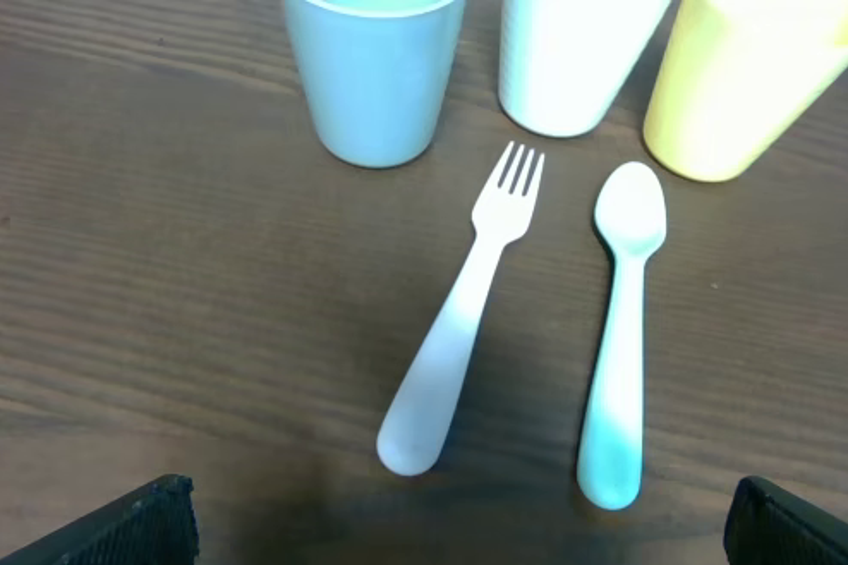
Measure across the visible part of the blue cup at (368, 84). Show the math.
Physical span ≈ 5.9 cm
Edges: (302, 84), (447, 84)
Span in pixels = 447 − 302 = 145 px
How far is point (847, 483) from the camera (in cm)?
20.5
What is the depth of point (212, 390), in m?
0.198
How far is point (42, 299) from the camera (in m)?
0.209
